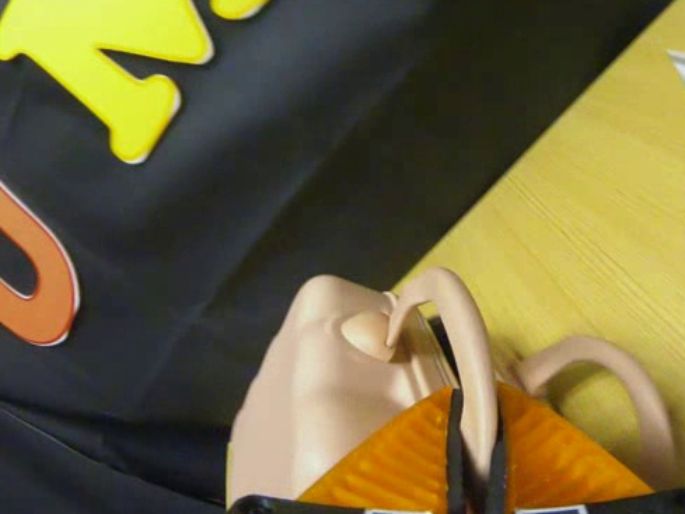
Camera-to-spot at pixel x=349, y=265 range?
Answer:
~521 millimeters
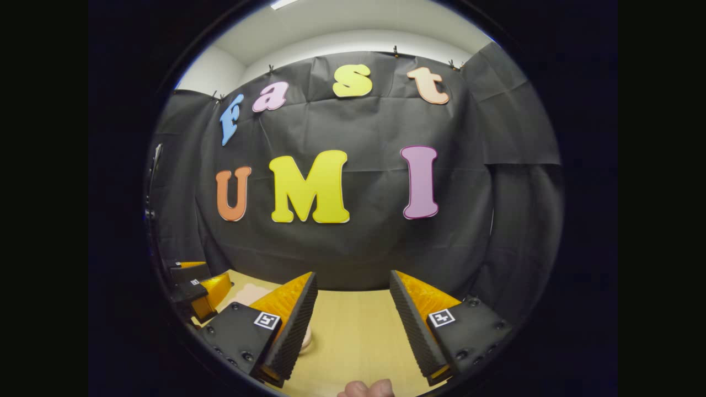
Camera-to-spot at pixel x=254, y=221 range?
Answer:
~754 millimeters
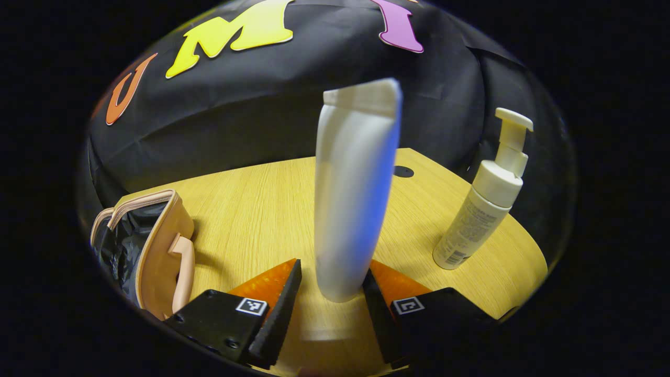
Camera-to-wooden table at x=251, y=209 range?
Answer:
~227 millimeters
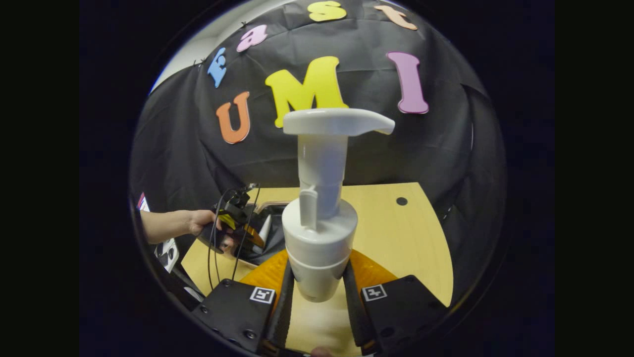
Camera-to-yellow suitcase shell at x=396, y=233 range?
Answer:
~507 millimeters
